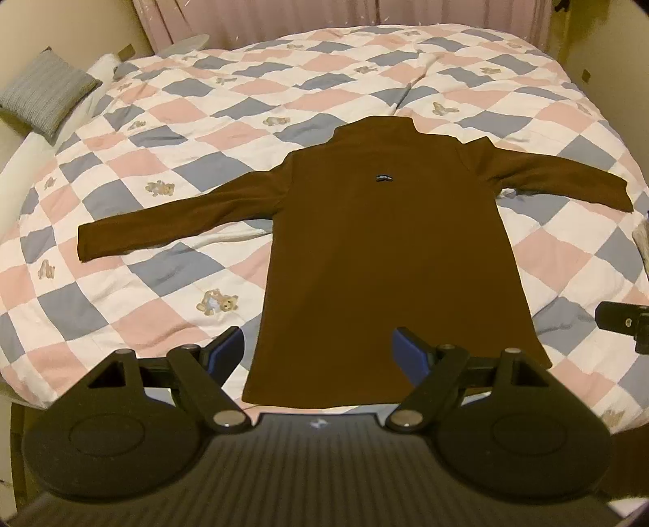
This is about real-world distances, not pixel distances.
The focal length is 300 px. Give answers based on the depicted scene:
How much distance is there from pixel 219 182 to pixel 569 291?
751mm

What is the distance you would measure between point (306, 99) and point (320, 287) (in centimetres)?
57.7

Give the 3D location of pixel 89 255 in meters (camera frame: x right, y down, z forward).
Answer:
(-0.524, -0.011, 0.533)

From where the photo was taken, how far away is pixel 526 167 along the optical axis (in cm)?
52.9

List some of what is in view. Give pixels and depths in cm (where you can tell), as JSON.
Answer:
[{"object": "grey pillow", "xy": [44, 93]}, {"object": "checkered teddy-bear quilt", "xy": [170, 134], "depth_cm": 75.9}]

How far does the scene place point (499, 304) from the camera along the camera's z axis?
40.6cm

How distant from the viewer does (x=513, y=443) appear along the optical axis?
45 millimetres

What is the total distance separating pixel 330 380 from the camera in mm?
394

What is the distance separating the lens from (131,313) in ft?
1.630

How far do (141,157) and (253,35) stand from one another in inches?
53.53

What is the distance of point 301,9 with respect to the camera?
1312 mm

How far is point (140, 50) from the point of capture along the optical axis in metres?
1.381

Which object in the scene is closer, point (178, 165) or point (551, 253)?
point (551, 253)

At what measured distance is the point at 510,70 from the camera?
74.8cm

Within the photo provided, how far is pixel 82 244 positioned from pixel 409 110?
2.808ft

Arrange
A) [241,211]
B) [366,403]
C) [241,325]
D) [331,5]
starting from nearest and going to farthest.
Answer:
[366,403] → [241,325] → [241,211] → [331,5]

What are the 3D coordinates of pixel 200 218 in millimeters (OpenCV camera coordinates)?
(-250, -86, 582)

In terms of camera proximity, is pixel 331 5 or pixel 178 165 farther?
pixel 331 5
